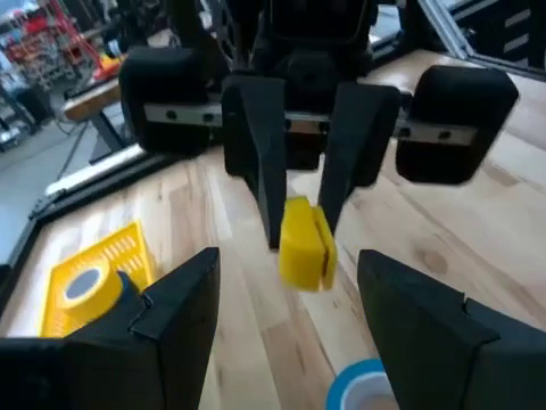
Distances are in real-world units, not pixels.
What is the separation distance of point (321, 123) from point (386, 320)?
0.420 ft

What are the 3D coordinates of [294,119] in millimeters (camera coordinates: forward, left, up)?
(190, -11, 44)

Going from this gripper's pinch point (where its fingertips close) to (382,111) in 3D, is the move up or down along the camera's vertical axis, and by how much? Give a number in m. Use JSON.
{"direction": "up", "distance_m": 0.062}

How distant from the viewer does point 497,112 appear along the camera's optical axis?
17.3 centimetres

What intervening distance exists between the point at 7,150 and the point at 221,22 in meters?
5.373

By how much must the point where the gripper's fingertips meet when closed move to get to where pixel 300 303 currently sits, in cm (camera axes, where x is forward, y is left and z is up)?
(21.0, -1.8, -6.5)

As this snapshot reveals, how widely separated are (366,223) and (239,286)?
140 millimetres

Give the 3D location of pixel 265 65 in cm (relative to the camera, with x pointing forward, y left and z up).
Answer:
(19.2, 0.4, 7.3)

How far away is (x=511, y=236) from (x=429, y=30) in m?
0.460

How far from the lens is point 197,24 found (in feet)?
1.635

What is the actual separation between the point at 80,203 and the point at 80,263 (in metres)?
0.276

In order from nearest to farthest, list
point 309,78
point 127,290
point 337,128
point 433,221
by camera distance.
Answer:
point 337,128 → point 309,78 → point 433,221 → point 127,290

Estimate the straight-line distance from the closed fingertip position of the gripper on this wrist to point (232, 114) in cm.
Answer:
9.4

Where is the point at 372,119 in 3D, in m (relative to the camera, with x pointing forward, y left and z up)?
(0.165, -0.044, 0.038)

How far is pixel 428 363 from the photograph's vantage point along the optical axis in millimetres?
68

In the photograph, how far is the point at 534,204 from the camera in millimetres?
318

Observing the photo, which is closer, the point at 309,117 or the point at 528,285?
the point at 309,117

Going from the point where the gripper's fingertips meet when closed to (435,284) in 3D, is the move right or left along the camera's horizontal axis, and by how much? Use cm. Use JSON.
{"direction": "right", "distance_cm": 2.9}

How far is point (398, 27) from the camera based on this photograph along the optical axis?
0.678 meters

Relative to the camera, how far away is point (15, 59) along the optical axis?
4.135 metres

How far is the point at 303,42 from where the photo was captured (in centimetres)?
19.1

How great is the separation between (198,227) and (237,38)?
0.836ft

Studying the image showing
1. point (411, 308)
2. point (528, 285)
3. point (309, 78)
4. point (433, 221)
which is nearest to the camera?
point (411, 308)

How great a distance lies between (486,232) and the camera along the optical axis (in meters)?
0.312

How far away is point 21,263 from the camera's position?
53.2cm
